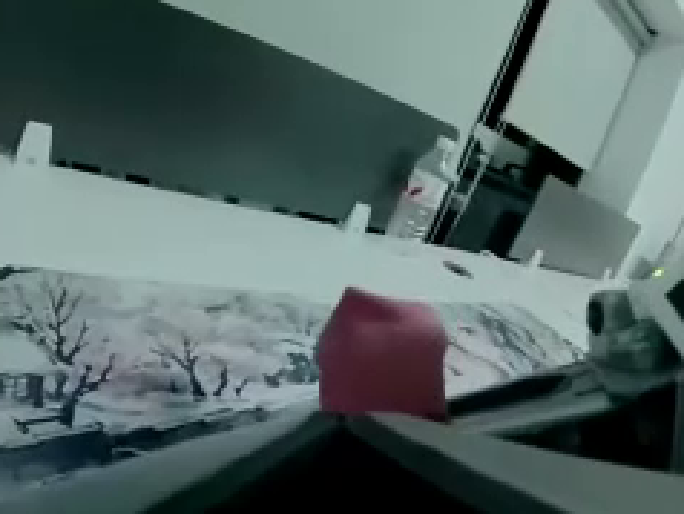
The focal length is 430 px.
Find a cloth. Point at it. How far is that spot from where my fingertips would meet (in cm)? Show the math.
Where the fingertips would meet: pixel (370, 406), depth ≈ 11.0 cm
Cloth: pixel (383, 351), depth ≈ 19.0 cm
Ahead = object depth - fingertip depth = 19.0 - 11.0 = 8.0 cm
Right of the fingertips ≈ 1.1 cm
Down from the fingertips ≈ 1.2 cm
Distance = √(ahead² + right² + down²) = √(8.0² + 1.1² + 1.2²) = 8.2 cm
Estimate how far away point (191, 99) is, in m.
0.57
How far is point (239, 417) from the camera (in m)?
0.27
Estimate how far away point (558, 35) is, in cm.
127.4
